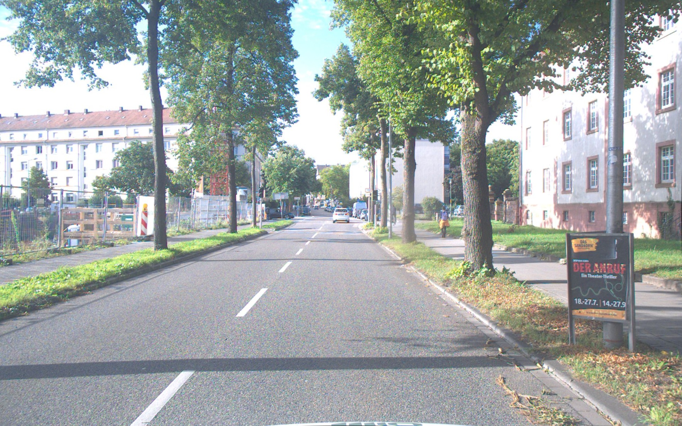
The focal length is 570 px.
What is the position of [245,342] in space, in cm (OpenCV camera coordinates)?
(-116, 146, 660)

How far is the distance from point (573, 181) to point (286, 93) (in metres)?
19.3

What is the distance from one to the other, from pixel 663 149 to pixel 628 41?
79.2 ft

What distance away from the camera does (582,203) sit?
116ft

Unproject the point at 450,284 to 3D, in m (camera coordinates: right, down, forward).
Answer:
(2.02, 1.39, 11.16)

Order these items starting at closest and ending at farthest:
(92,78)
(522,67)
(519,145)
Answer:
(522,67) → (92,78) → (519,145)

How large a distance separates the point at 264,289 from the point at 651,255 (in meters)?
9.87

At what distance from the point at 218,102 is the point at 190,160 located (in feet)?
10.2

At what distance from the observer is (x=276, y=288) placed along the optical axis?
11056mm

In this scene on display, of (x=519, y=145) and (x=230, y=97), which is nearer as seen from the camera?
(x=230, y=97)

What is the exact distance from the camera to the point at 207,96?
28611mm

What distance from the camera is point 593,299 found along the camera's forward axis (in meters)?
6.18

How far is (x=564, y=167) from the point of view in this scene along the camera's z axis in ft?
126

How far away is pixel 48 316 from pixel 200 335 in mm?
3033

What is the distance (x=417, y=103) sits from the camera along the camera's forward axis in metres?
22.2

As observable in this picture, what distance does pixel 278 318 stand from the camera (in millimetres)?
7985

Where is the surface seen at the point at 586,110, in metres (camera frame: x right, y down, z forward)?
(14.58, -5.71, 34.87)

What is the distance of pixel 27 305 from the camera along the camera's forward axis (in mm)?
9077

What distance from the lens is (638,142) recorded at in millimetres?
28864

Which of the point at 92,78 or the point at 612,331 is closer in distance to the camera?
the point at 612,331

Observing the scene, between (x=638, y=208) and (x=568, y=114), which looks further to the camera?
(x=568, y=114)

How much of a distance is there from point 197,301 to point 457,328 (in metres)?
4.49

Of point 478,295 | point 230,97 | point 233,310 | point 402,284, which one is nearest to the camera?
point 233,310
